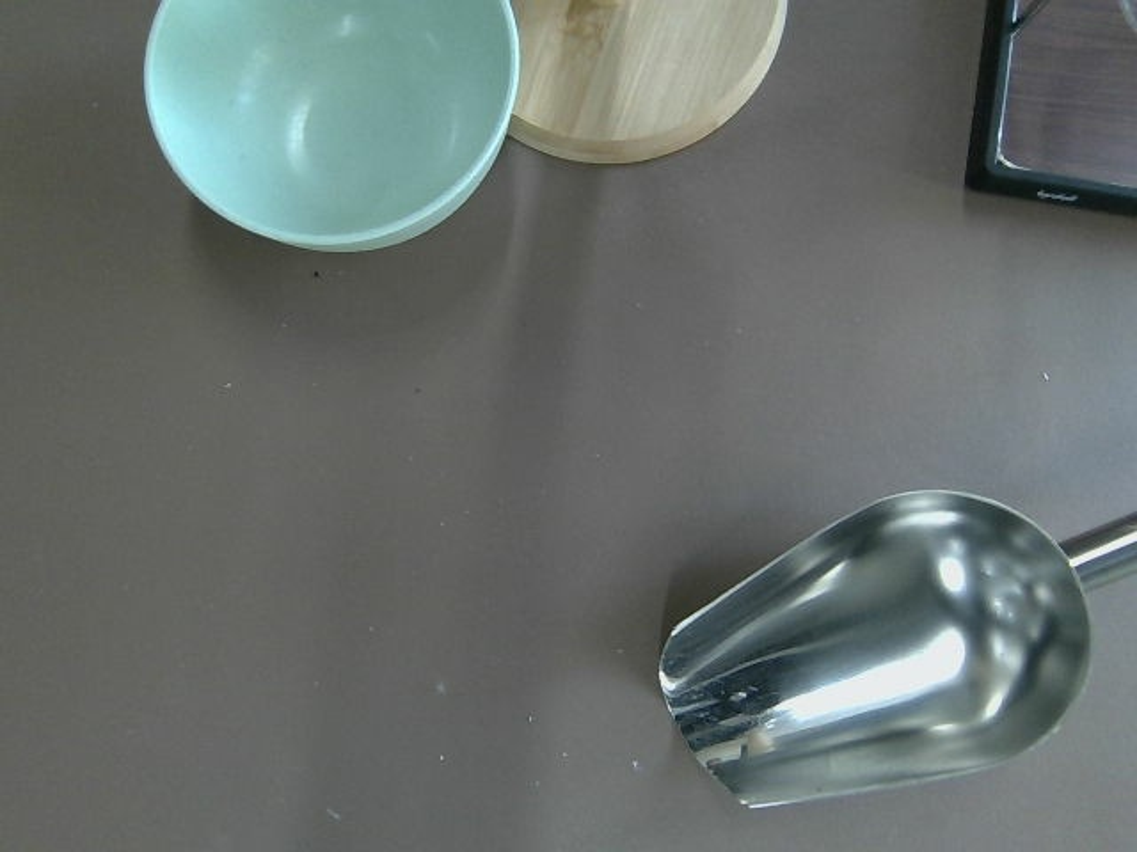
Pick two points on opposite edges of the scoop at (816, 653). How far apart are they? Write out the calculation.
Physical span ≈ 15.0 cm
Edge pixels: (659, 680), (1086, 609)
Span in pixels = √((1086 - 659)² + (680 - 609)²) = 433 px
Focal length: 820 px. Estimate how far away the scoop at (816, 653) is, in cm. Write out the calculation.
Depth = focal length × physical span / span in pixels = 820 × 15.0 / 433 = 28.4 cm
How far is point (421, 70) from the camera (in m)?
0.345
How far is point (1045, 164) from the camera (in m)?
0.337
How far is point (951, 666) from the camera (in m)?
0.296
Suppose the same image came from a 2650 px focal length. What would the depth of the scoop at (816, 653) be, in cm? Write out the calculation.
Depth = focal length × physical span / span in pixels = 2650 × 15.0 / 433 = 91.8 cm
